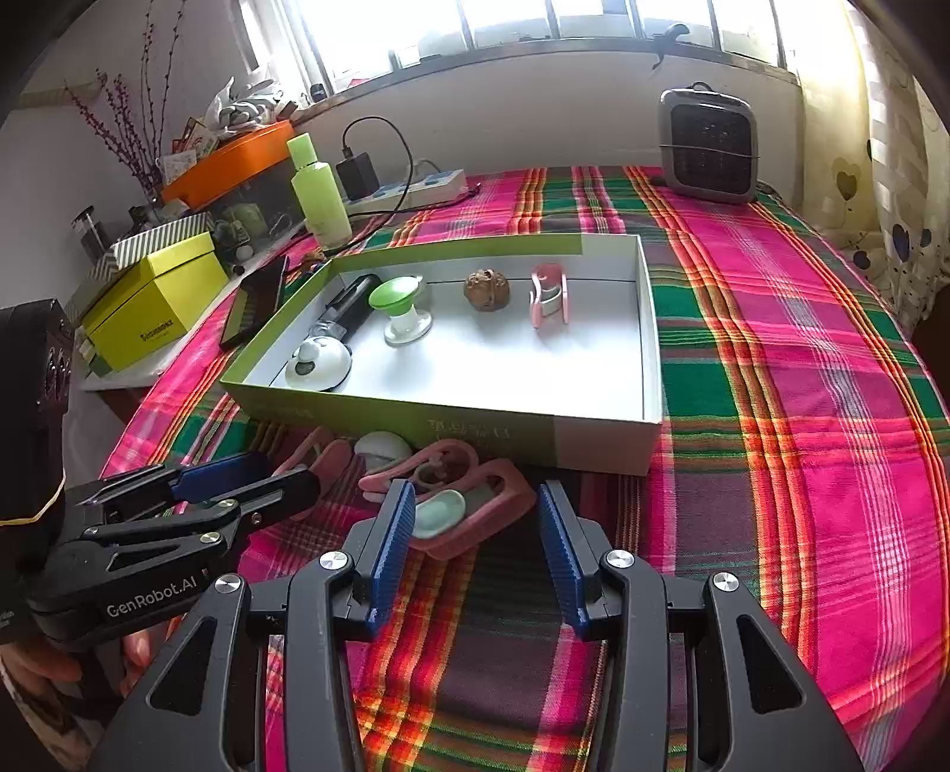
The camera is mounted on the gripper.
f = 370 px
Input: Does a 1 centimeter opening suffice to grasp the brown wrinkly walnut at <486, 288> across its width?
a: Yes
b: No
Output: b
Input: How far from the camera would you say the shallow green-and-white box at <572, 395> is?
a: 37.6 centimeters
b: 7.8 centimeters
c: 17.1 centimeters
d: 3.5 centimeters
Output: c
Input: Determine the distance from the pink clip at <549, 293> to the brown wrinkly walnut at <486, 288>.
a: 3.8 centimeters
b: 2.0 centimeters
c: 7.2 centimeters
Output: a
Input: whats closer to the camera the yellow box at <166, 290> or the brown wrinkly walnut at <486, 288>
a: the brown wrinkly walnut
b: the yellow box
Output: a
